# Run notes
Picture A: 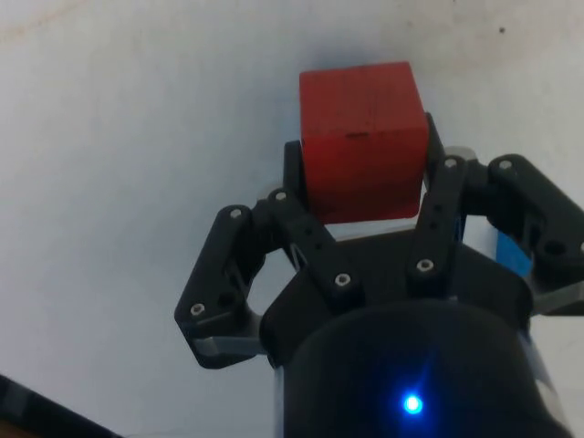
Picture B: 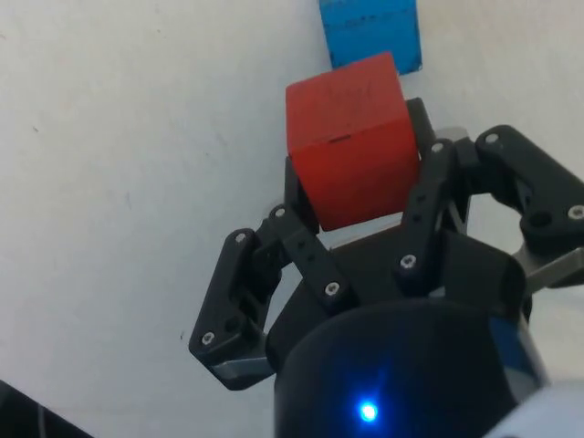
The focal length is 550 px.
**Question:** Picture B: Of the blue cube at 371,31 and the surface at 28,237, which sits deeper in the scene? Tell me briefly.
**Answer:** It would be the surface at 28,237.

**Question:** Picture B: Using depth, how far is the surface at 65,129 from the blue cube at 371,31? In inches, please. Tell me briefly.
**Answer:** The distance is about 9.2 in.

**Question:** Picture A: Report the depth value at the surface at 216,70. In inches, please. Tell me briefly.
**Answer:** That's 12.1 in.

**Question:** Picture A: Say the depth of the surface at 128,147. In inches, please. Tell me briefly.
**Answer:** It's 13.8 in away.

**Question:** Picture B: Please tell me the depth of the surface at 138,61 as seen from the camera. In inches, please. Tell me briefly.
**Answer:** It's roughly 14.5 in from the lens.

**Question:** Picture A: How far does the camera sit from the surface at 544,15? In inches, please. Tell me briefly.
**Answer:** Roughly 10.9 in.

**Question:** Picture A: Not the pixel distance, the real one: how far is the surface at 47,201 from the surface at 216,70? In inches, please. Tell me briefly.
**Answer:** Somewhere around 6.6 in.

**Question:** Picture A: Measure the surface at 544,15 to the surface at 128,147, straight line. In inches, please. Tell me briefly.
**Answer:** Approximately 9.7 in.

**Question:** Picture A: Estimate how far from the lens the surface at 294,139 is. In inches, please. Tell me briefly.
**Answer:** About 13.4 in from the camera.

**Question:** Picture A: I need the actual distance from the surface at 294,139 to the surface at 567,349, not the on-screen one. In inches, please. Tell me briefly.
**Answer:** Just about 13.9 in.

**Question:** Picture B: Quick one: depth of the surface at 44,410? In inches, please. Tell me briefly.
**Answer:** It's about 27.0 in away.

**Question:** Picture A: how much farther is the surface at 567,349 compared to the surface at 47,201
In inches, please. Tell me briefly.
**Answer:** Depth difference is 5.1 in.

